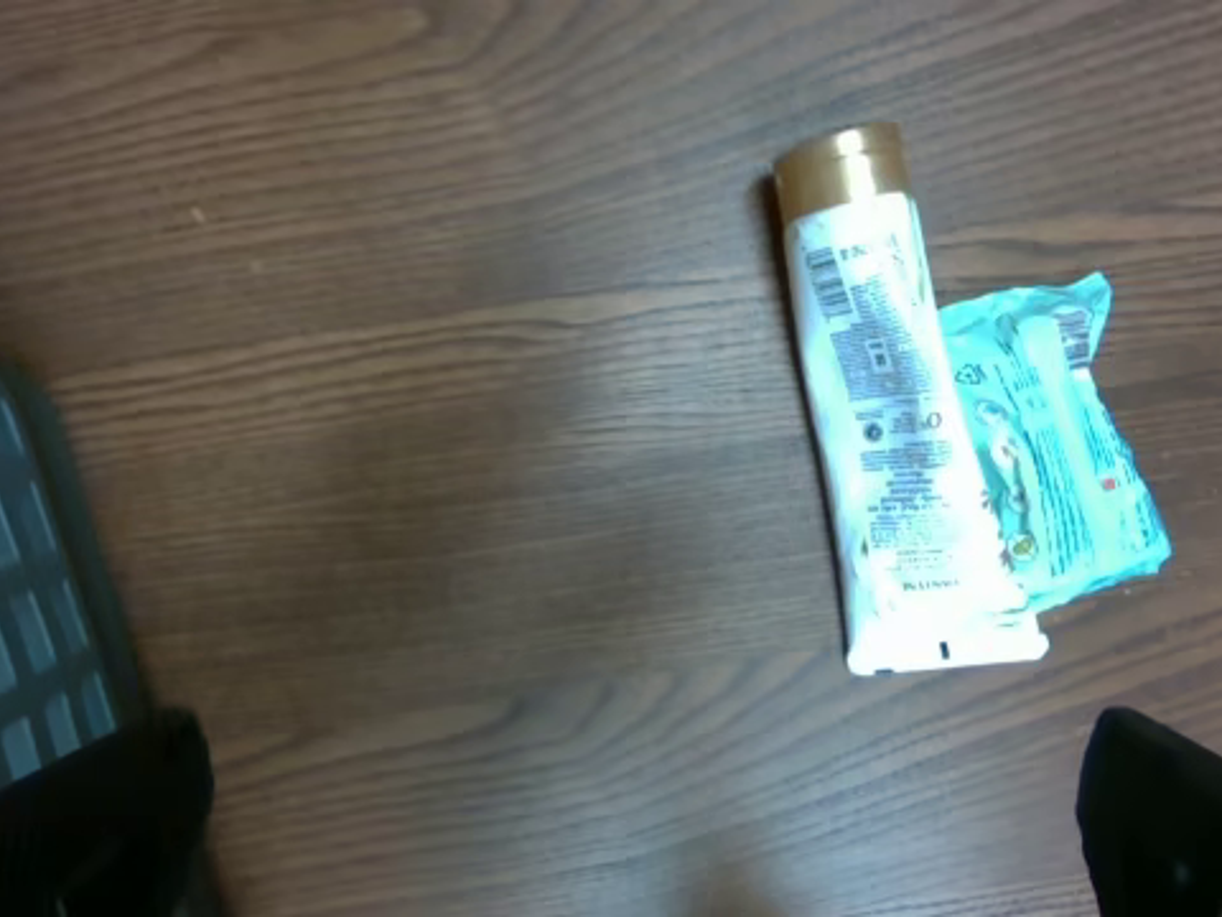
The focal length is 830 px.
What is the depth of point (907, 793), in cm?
35.8
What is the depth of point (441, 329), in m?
0.338
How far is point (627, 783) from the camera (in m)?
0.355
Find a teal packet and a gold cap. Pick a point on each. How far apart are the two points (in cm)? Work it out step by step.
Teal packet: pixel (1080, 526), depth ≈ 31.9 cm
Gold cap: pixel (838, 169), depth ≈ 29.4 cm
Offset across the image ≈ 16.4 cm
Depth offset = 31.9 − 29.4 = 2.5 cm
Distance = √(offset across the image² + depth offset²) = √(16.4² + 2.5²) = 16.6 cm
